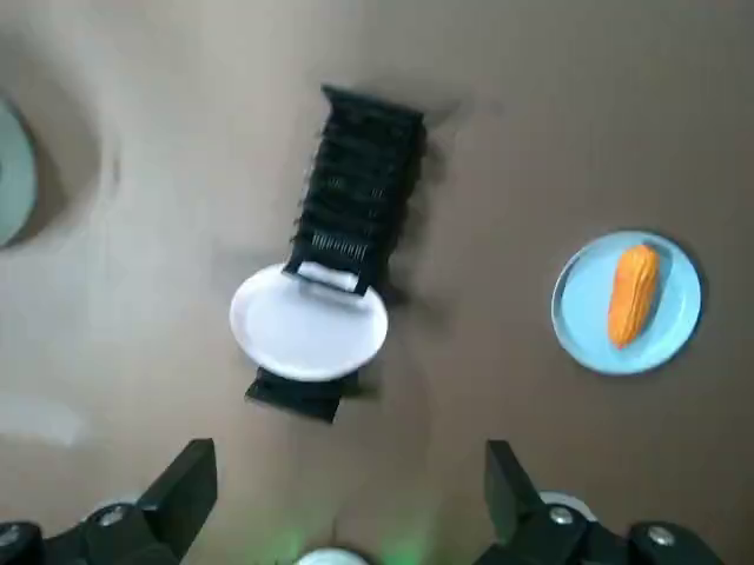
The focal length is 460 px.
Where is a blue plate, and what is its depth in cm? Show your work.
Location: (582, 293)
Edges: (551, 303), (700, 303)
Span in the image = 700 - 551 = 149 px
Physical span ≈ 18.5 cm
Distance from the camera = focal length · physical span / span in the image = 460 · 18.5 / 149 = 57.1 cm
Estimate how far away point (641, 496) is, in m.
0.646
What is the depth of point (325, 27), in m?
0.563
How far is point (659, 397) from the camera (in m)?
0.616
